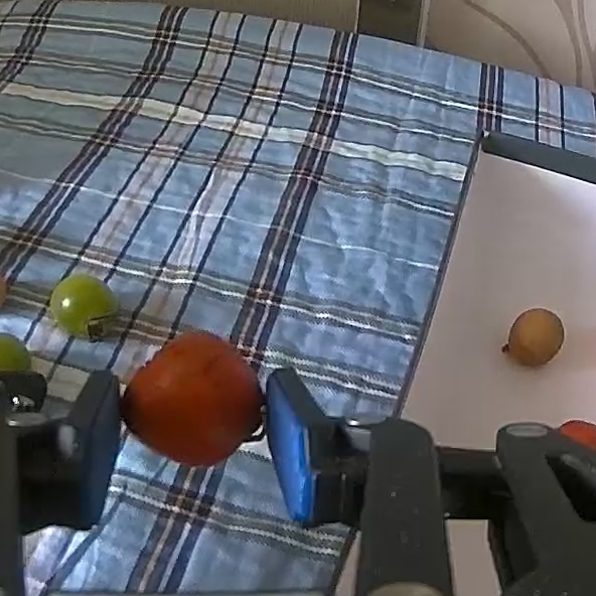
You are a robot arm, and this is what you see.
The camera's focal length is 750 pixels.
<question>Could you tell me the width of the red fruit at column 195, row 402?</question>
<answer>The breadth of the red fruit at column 195, row 402 is about 2.4 centimeters.</answer>
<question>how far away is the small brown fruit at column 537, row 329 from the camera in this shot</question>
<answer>The small brown fruit at column 537, row 329 sits 28.8 centimeters from the camera.</answer>
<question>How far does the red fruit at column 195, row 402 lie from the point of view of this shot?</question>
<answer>The camera's distance to the red fruit at column 195, row 402 comes out to 13.0 centimeters.</answer>
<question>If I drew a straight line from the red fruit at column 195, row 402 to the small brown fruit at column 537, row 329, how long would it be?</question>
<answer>The red fruit at column 195, row 402 and the small brown fruit at column 537, row 329 are 21.5 centimeters apart.</answer>
